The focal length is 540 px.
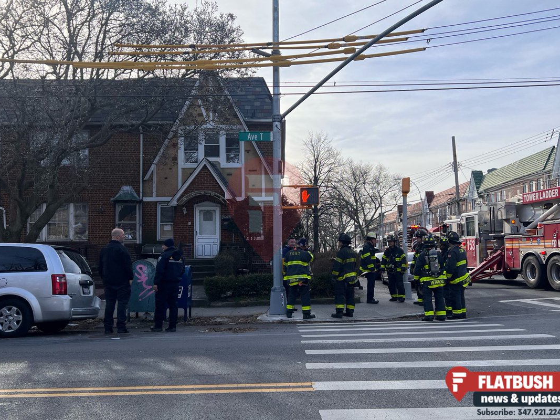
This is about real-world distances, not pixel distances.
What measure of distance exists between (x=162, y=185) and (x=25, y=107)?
25.8 feet

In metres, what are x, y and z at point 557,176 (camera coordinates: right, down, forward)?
(20.17, -2.47, 39.67)

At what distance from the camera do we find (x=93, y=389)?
5.74 m

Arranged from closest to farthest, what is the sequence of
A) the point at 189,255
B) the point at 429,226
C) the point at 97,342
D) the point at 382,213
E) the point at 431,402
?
the point at 431,402 < the point at 97,342 < the point at 189,255 < the point at 382,213 < the point at 429,226

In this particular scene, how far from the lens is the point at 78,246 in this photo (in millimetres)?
22064

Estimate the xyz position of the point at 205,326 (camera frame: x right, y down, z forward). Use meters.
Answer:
(-1.58, 2.49, 11.43)

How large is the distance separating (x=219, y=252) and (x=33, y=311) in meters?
11.8

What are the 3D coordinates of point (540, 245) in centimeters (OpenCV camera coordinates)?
(839, 114, 1751)

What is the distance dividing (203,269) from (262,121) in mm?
6990

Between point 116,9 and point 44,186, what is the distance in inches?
227

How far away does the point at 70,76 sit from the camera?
1789cm

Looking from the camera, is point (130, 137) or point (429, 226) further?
point (429, 226)

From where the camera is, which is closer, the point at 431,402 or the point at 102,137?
the point at 431,402

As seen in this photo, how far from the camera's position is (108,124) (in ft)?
57.7

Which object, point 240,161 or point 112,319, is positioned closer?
point 112,319

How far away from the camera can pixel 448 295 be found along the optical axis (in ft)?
38.5

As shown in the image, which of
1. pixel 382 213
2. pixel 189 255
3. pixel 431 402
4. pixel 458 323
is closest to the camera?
pixel 431 402

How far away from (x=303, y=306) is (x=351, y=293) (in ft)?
3.92

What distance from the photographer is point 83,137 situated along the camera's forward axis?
20148 mm

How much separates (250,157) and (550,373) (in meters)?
18.2

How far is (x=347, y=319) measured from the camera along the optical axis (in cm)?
1199

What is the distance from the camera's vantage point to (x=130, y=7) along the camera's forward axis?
16282mm

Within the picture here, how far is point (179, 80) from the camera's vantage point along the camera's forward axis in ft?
57.7
